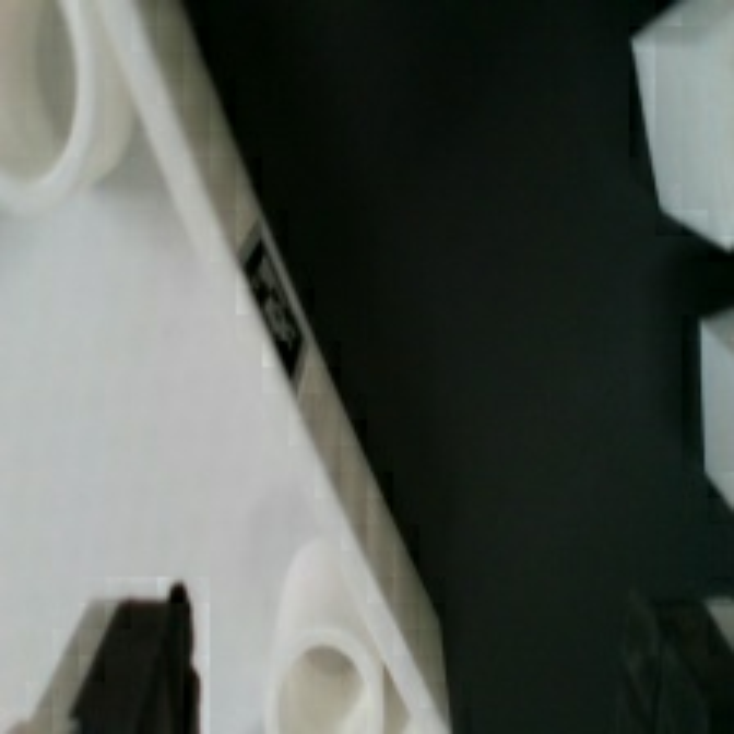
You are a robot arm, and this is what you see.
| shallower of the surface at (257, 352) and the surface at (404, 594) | The surface at (257, 352) |
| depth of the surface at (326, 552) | 0.15 metres |
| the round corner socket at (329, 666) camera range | 0.16 metres |
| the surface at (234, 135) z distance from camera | 0.14 metres |
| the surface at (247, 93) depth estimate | 0.14 metres |
